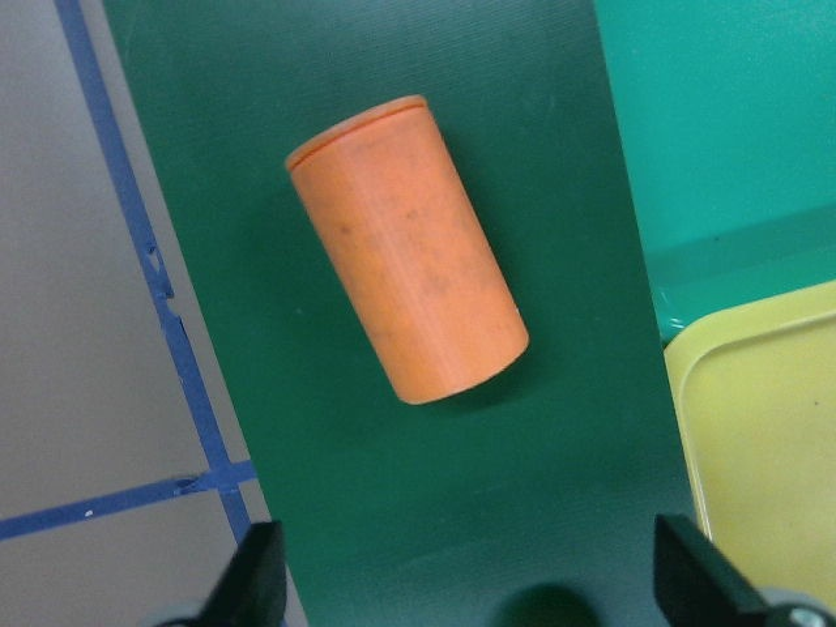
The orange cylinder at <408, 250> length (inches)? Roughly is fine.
My estimate is 3in.

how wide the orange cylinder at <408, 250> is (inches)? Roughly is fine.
Just about 2in.

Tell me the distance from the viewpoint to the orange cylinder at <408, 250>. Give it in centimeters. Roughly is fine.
It's 17cm away.

